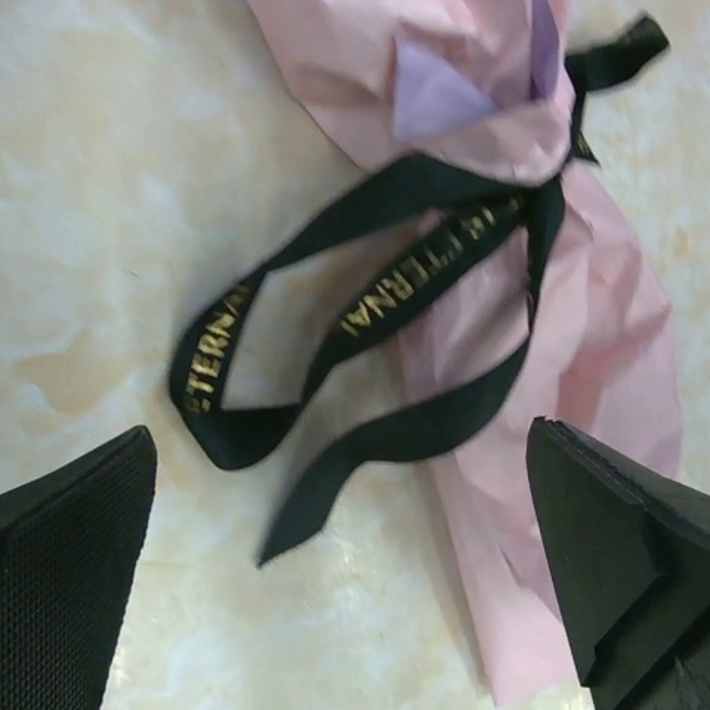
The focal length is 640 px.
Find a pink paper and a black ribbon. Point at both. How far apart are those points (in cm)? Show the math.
Pink paper: at (419, 74), depth ≈ 22.7 cm
Black ribbon: at (419, 185), depth ≈ 23.4 cm
Gap in the image plane ≈ 3.8 cm
Depth gap = 23.4 - 22.7 = 0.7 cm
Distance = √(gap in the image plane² + depth gap²) = √(3.8² + 0.7²) = 3.9 cm
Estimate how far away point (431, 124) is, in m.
0.233
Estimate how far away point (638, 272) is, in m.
0.289
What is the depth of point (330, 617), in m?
0.284
